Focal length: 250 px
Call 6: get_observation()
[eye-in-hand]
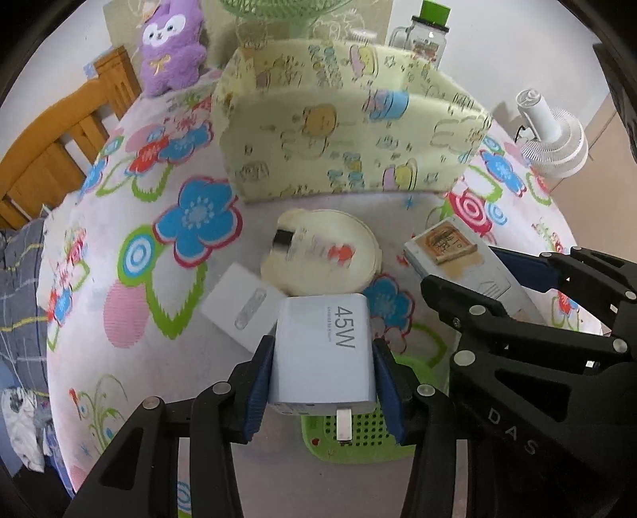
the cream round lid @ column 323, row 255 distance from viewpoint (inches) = 6.4
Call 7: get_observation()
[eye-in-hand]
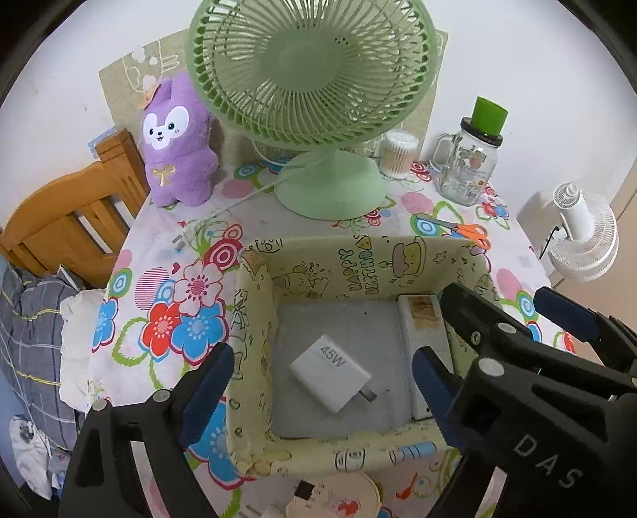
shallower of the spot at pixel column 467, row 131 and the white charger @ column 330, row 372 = white charger @ column 330, row 372
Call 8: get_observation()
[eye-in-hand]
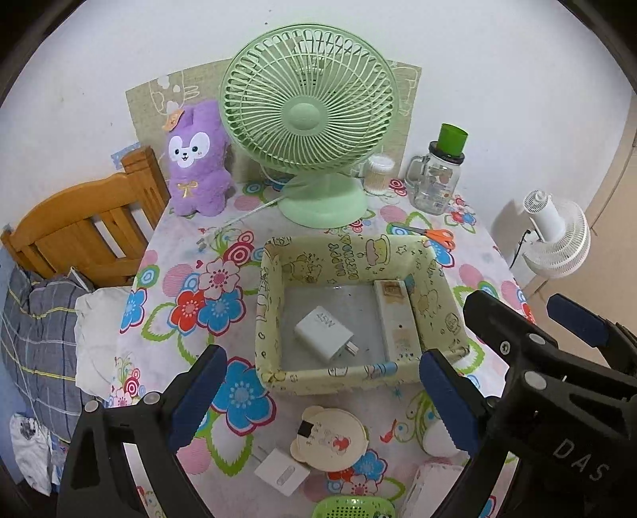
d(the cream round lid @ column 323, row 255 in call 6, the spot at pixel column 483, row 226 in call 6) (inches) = 6.7
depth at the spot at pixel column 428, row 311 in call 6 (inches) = 6.7
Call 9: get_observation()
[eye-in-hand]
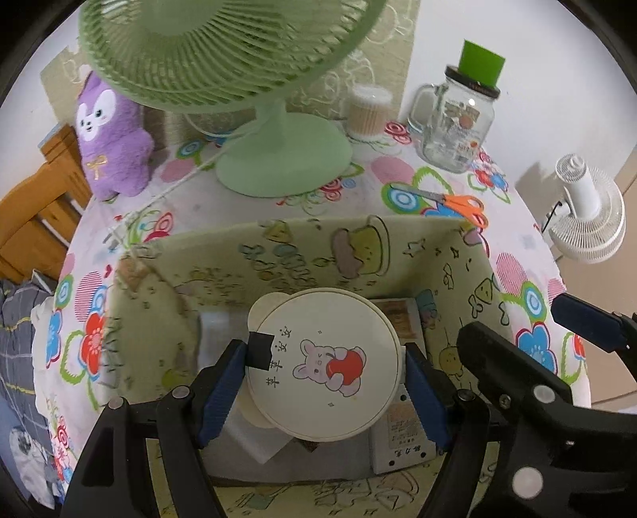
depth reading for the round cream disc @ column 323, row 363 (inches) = 4.2
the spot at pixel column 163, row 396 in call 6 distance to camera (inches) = 5.3
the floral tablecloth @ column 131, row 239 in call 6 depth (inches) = 6.9
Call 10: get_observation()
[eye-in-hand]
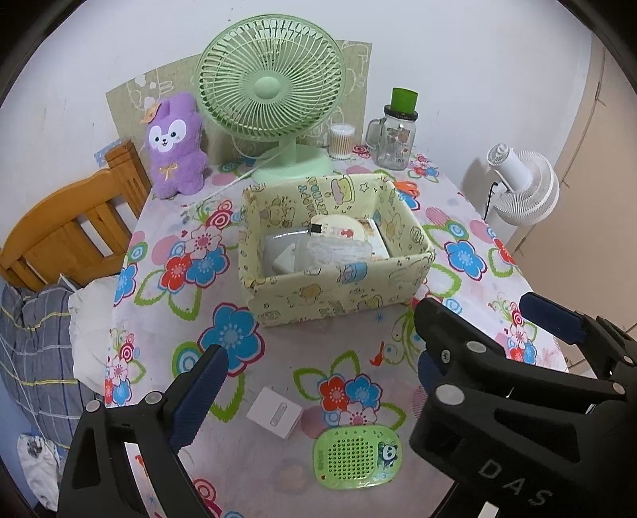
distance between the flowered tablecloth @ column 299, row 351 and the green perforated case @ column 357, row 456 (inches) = 5.4
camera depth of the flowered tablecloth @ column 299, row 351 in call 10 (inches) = 10.8
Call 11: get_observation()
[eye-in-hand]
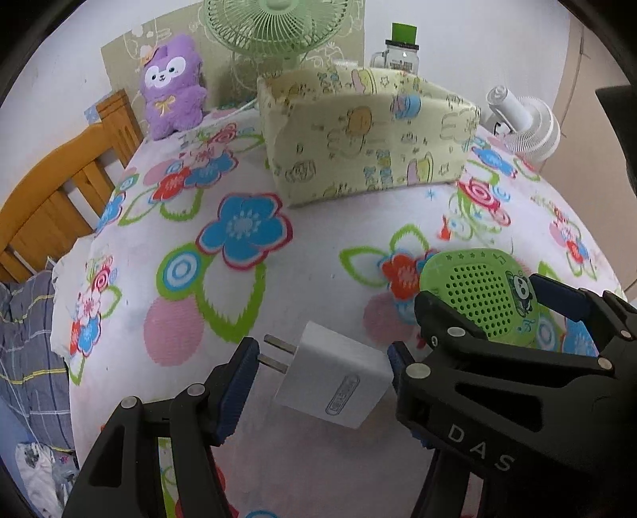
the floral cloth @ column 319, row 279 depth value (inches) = 6.9
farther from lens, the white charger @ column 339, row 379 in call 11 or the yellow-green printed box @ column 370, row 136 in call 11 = yellow-green printed box
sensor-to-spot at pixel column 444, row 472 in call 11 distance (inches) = 1.7
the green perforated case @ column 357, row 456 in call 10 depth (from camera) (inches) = 8.0
